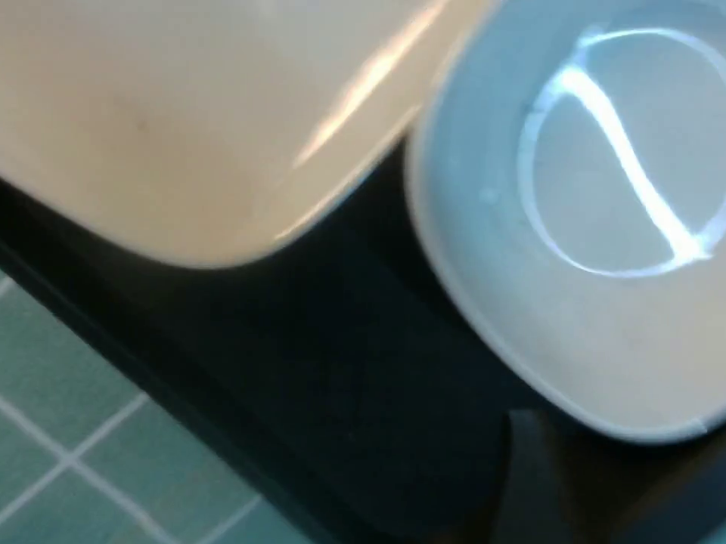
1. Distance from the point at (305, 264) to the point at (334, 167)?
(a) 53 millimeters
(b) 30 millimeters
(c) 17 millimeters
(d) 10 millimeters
b
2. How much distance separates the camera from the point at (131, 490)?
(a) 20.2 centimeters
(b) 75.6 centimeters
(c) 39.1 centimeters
a
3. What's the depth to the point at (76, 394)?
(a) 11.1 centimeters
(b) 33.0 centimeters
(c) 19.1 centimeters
c
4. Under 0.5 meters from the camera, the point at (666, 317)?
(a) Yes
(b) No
a
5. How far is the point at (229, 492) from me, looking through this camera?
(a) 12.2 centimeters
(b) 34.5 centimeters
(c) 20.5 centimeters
c
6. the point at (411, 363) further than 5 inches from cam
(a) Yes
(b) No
a
